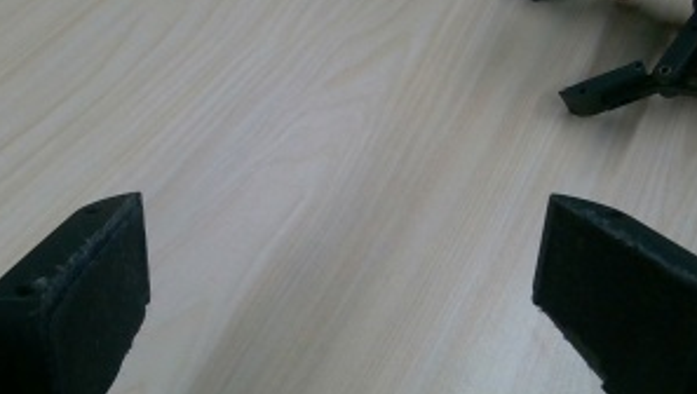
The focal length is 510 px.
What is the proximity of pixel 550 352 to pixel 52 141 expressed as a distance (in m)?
0.260

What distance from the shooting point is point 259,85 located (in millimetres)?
280

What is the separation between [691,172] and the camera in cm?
29.8

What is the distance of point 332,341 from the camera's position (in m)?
0.225

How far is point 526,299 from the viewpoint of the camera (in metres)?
0.249

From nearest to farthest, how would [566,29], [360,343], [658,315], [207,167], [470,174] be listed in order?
[658,315], [360,343], [207,167], [470,174], [566,29]

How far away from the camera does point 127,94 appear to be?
0.264 m

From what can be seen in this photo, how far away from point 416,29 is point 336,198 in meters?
0.131

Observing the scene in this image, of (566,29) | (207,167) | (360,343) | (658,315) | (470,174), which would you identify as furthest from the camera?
(566,29)

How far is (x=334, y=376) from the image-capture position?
0.716 ft

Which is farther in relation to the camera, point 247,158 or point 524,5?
point 524,5

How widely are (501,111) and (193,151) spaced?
0.173 metres

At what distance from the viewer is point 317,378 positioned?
0.217 metres

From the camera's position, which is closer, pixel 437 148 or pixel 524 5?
pixel 437 148

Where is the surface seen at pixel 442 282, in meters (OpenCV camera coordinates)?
(0.043, 0.040, 0.246)

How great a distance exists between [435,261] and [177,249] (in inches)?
4.82

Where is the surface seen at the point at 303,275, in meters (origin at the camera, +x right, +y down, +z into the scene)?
(-0.021, 0.036, 0.236)

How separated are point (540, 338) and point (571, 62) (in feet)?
0.580

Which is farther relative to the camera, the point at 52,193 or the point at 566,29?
the point at 566,29

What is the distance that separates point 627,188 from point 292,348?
7.79 inches

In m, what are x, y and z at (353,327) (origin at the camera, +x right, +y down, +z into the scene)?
(0.002, 0.058, 0.229)

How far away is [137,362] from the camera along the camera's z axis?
8.15 inches

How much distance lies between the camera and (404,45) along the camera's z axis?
312mm
